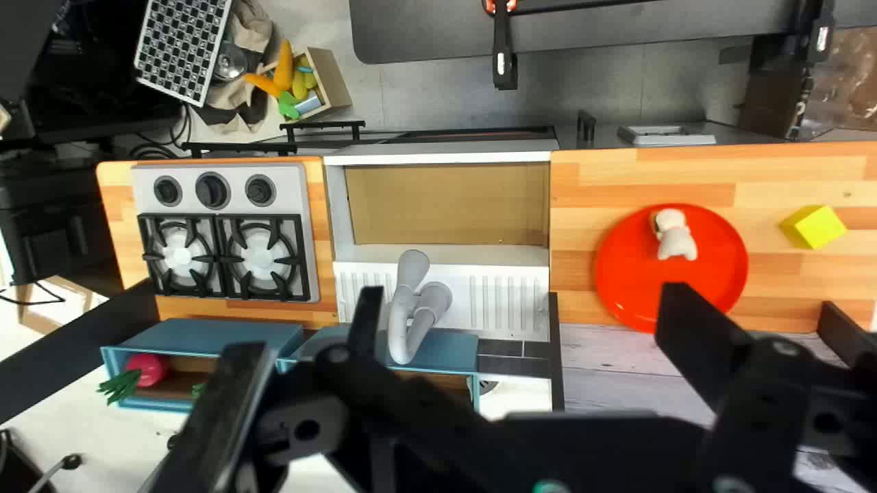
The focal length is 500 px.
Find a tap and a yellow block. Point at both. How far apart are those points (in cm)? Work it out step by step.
Tap: pixel (399, 328), depth ≈ 51.9 cm
Yellow block: pixel (813, 226), depth ≈ 59.9 cm
Difference across the image ≈ 49.9 cm
Depth difference = 59.9 - 51.9 = 8.0 cm
Distance = √(difference across the image² + depth difference²) = √(49.9² + 8.0²) = 50.5 cm
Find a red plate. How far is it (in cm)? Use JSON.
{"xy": [630, 273], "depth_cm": 67.1}
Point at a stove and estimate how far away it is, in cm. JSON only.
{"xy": [287, 185], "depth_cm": 74.7}
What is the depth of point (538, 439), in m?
0.086
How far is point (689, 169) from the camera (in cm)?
62.8
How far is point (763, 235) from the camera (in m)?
0.633
